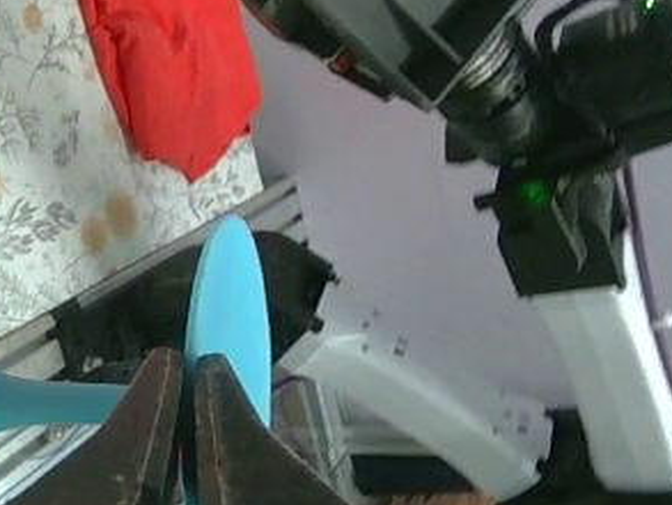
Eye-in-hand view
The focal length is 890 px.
What's the spatial distance between the spot at pixel column 519, row 5 and the spot at pixel column 74, row 251? Answer in centimeters. Number only.
=> 37.8
I need to know: is the spot at pixel column 519, row 5 over 30 cm from the camera? Return a boolean.
=> True
Please tell me the depth of the spot at pixel column 544, row 198 as seen from the camera. Answer in centimeters. Number only.
=> 47.8
Does the spot at pixel column 528, row 370 appear closer to the camera than the spot at pixel column 232, row 138 in this picture? Return a boolean.
=> False
The spot at pixel column 154, row 260 is it farther from camera than the spot at pixel column 418, row 219? Return a boolean.
=> False
